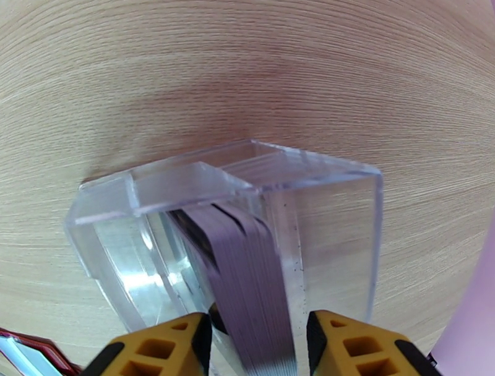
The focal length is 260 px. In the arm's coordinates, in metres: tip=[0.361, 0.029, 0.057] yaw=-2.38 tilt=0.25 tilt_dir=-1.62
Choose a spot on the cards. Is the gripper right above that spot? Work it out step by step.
Cards: pixel (247, 272)
Going straight down, the gripper lands at: (264, 323)
Offset right in the image ≈ -0.006 m
Offset up in the image ≈ 0.032 m
Image right, in the arm's axes = (cos(yaw), sin(yaw)) = (cos(-2.38), sin(-2.38)) = (-0.724, -0.690)
Image up, in the arm's axes = (-sin(yaw), cos(yaw)) = (0.690, -0.724)
Move = offset right × image right + offset up × image up = -0.006 × (-0.724, -0.690) + 0.032 × (0.690, -0.724) = (0.026, -0.019) m
New position = tip + move = (0.361, 0.029) + (0.026, -0.019) = (0.387, 0.010) m
Length of the move = √(0.026² + (-0.019)²) = 0.032 m
Lined up (within 0.02 m)? 0.032 ≥ 0.02, so no
